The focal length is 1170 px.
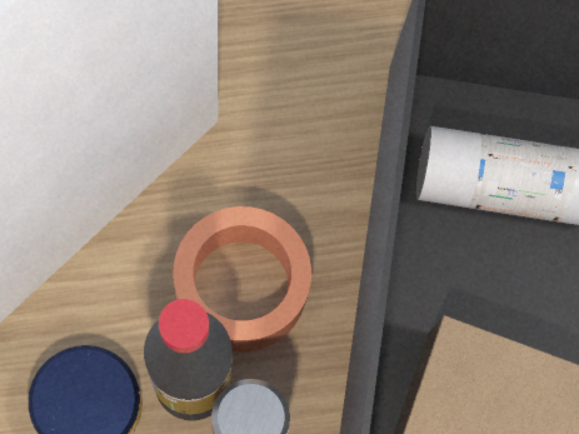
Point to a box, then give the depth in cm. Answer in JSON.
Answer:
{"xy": [497, 429], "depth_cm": 85.3}

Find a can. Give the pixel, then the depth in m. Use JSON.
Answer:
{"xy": [249, 424], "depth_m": 0.783}

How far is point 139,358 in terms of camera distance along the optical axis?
92.6cm

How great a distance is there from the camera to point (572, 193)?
92.5 cm

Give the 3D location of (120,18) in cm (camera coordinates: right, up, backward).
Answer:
(-9.8, 11.5, -68.2)

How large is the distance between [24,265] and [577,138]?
1.538 ft

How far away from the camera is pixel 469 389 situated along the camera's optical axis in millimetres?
861

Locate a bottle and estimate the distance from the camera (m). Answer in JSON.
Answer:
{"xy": [548, 181], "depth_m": 0.923}

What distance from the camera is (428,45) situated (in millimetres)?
953

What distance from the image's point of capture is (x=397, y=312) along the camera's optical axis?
3.103 ft

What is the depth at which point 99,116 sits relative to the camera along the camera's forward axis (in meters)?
0.77

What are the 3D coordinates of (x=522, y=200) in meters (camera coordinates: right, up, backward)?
(0.182, 0.013, -0.930)

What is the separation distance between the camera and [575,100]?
3.309 ft

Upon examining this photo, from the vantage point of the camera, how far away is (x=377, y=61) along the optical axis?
1012 mm
